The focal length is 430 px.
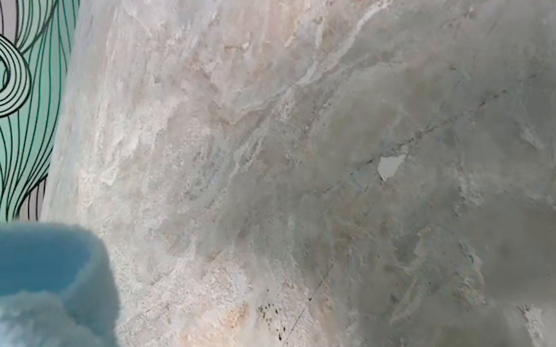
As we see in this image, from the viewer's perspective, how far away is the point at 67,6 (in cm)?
73.2

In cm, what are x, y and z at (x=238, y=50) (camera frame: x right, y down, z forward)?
(-3.2, -10.4, 41.2)

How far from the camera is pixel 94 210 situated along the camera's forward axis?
0.549m

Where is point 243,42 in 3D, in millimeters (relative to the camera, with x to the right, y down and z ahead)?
(-28, -110, 408)

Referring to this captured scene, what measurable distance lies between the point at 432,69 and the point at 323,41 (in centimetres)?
9.9

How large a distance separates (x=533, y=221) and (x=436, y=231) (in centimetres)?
5.2

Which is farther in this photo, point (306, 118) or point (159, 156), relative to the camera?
point (159, 156)

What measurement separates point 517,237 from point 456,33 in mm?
123

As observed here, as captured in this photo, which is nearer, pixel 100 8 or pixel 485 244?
pixel 485 244

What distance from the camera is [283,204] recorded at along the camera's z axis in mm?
337

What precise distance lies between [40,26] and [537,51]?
70.0cm

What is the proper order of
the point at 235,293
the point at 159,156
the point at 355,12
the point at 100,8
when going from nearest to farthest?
1. the point at 355,12
2. the point at 235,293
3. the point at 159,156
4. the point at 100,8

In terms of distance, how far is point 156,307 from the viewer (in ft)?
1.399

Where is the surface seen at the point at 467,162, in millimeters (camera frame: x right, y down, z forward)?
(111, -6, 244)

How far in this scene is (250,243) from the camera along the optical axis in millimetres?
354

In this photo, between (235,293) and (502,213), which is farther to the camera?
(235,293)

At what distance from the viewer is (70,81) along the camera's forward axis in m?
0.667

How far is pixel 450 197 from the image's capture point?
0.808 ft

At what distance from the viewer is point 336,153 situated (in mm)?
310

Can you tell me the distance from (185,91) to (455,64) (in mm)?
282

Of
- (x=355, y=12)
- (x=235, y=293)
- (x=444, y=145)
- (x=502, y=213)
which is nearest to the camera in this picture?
(x=502, y=213)

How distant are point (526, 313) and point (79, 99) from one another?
605 mm

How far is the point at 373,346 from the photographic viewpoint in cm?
26.0
